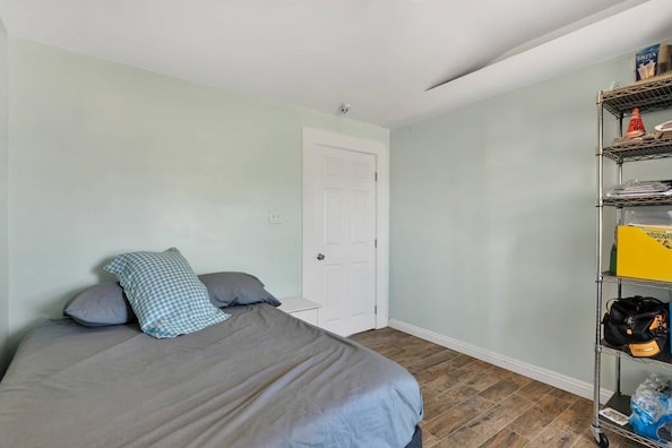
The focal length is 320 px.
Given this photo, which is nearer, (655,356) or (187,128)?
(655,356)

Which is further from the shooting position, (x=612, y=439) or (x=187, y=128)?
(x=187, y=128)

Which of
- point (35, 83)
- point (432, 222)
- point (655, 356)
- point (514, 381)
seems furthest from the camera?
point (432, 222)

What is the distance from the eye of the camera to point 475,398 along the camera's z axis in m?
2.14

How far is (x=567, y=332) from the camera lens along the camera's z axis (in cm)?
222

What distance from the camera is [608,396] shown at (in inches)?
80.1

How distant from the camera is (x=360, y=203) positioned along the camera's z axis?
3424mm

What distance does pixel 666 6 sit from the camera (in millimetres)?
1587

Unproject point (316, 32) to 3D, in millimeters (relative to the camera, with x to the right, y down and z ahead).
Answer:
(-117, -1169, 1942)

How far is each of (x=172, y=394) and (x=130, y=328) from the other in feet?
2.69

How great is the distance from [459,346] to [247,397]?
2368mm

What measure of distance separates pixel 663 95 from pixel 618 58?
0.44 m

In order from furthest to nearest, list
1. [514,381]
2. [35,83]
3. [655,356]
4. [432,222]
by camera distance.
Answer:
1. [432,222]
2. [514,381]
3. [35,83]
4. [655,356]

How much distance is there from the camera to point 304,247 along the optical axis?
3.03 m

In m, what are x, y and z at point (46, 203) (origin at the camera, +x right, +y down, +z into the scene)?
(-1.75, -0.13, 1.97)

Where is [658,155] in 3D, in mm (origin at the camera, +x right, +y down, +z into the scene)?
(1904, -403, 1834)

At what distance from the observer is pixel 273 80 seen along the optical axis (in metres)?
2.48

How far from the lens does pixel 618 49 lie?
1.93 metres

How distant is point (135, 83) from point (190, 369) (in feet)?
6.52

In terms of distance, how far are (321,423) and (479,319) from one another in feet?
7.28

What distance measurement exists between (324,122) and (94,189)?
1948 millimetres

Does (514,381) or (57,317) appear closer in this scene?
(57,317)

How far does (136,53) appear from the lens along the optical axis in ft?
6.82
